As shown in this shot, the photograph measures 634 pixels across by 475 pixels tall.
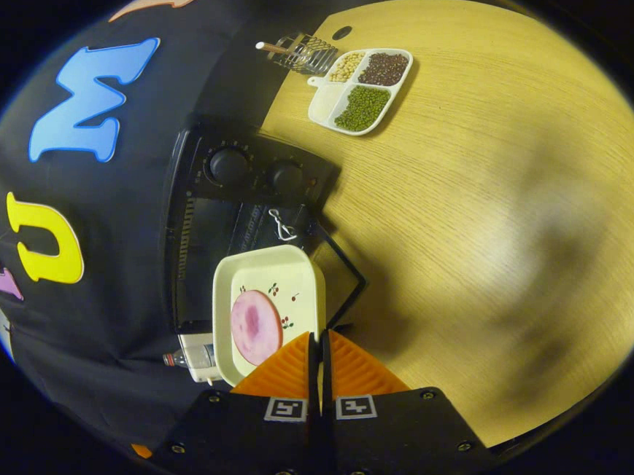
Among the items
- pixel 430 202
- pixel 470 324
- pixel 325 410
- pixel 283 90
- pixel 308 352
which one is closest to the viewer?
pixel 325 410

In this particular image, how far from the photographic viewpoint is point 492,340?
0.445 feet

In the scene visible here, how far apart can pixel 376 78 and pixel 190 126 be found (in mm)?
224

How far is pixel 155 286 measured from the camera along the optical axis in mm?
599

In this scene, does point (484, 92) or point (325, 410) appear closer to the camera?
point (325, 410)

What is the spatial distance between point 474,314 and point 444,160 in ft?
0.51

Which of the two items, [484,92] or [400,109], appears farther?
[400,109]

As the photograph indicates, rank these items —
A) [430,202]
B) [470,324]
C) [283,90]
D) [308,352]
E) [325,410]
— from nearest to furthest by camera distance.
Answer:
1. [325,410]
2. [308,352]
3. [470,324]
4. [430,202]
5. [283,90]

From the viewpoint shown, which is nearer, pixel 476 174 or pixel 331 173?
pixel 476 174

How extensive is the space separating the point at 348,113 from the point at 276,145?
4.52 inches

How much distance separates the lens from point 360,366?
0.10 m

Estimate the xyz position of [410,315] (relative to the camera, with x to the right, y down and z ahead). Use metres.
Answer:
(0.090, 0.085, 0.201)

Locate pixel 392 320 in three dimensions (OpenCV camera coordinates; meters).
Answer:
(0.077, 0.095, 0.216)

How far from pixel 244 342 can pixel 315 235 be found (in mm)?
152

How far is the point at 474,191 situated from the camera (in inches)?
6.37

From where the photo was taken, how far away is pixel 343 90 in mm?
262

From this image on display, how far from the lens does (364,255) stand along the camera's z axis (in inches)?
9.88

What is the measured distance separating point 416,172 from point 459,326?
0.547 ft

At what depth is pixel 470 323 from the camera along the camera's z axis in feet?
0.51

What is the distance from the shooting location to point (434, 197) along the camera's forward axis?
192 millimetres

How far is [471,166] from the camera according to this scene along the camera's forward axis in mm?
162

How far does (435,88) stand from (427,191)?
136 millimetres

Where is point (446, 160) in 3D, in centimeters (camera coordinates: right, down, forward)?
(11.8, -8.0, 18.1)
